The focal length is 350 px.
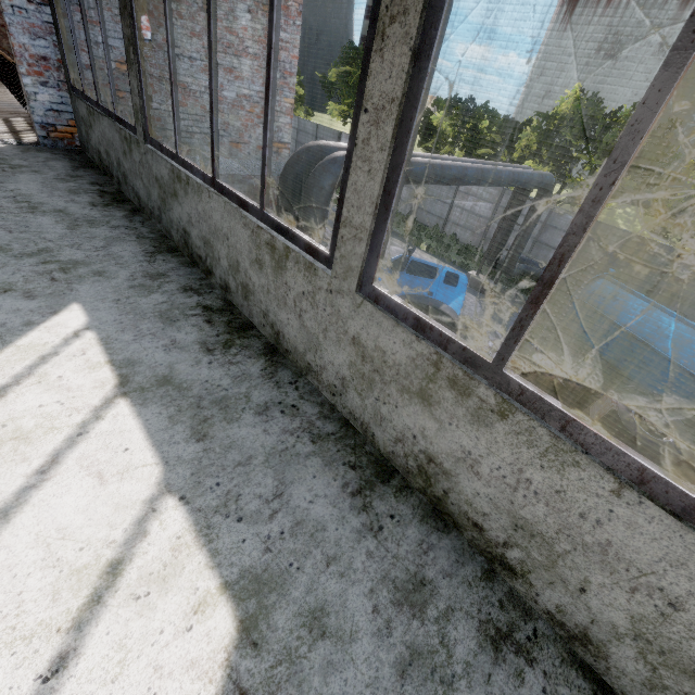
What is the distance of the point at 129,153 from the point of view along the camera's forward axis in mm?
3922

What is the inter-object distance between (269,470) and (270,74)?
6.88 feet

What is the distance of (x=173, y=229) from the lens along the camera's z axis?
3555mm

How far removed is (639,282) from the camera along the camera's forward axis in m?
16.5

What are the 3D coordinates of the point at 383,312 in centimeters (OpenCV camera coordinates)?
(18, -17, 170)

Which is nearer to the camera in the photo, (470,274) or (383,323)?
(383,323)

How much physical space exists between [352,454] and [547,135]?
23.3 meters

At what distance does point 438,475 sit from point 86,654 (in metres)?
1.47

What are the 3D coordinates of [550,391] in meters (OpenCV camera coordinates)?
(3.79, 0.82, 6.51)

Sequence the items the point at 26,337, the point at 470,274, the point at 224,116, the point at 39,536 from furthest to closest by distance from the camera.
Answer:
the point at 470,274
the point at 224,116
the point at 26,337
the point at 39,536

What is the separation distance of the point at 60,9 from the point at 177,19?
63.4 inches

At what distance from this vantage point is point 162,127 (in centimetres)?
630

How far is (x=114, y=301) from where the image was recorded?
266cm

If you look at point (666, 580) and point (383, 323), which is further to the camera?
point (383, 323)

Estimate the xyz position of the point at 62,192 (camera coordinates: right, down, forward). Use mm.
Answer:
(-3397, -1844, 4141)

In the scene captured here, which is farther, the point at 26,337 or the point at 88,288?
the point at 88,288

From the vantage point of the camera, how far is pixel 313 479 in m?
1.80

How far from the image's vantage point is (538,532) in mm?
1396

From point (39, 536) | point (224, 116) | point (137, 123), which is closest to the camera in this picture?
point (39, 536)

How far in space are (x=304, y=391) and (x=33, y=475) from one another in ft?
4.49

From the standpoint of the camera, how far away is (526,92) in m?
77.8

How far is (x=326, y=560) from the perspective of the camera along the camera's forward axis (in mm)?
1500

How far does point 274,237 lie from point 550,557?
2.17 m
